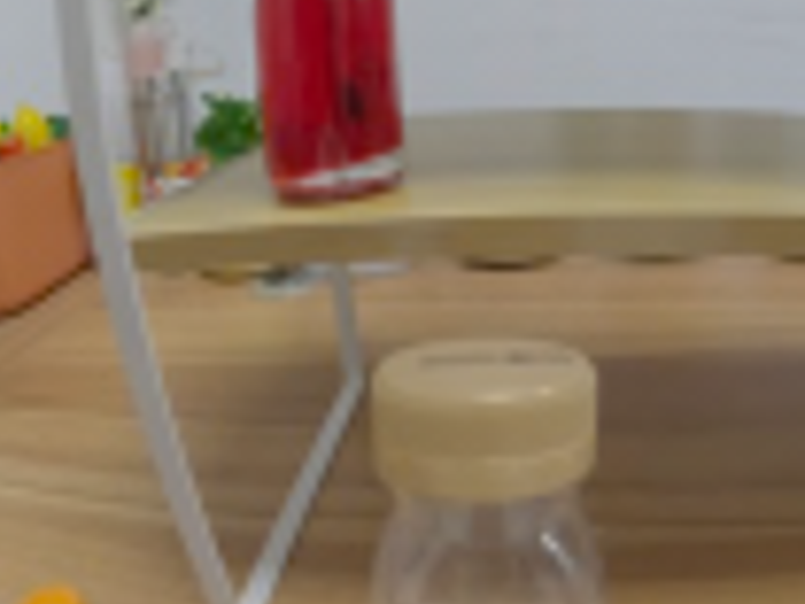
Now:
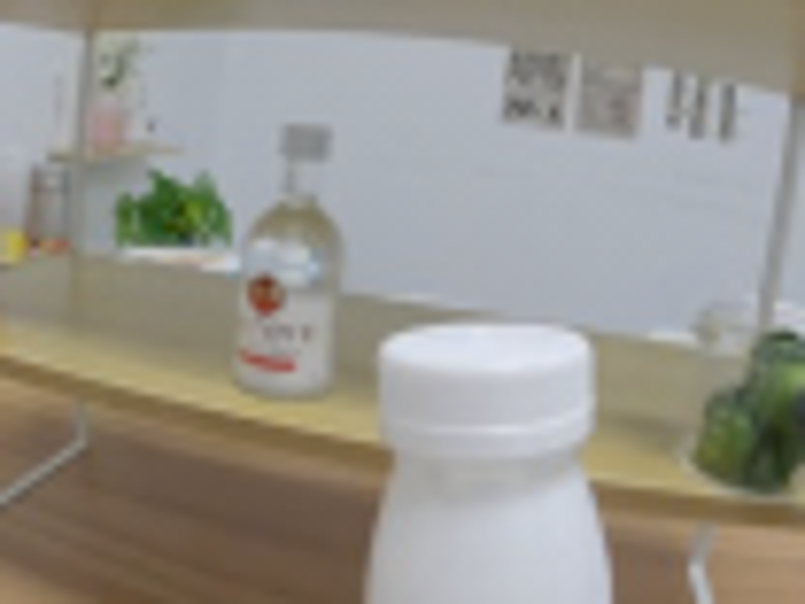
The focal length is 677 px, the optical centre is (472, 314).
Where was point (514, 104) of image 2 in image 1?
out of view
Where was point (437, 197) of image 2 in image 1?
[497, 71]
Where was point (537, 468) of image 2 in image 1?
moved
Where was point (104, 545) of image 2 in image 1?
hidden
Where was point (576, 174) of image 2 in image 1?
[636, 26]
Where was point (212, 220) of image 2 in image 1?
hidden
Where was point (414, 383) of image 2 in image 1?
moved
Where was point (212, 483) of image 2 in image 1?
hidden
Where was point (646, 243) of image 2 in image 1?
[717, 86]
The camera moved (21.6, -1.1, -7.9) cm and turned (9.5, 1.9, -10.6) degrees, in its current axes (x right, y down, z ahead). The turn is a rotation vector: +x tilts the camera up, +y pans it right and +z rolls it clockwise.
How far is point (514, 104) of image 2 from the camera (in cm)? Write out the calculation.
In image 1: out of view, so can't triangulate
Depth by eye ~ 196.2 cm
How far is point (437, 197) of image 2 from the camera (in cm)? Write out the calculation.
In image 1: (497, 71)
Lens distortion: too large to triangulate
Depth by eye ~ 206.0 cm
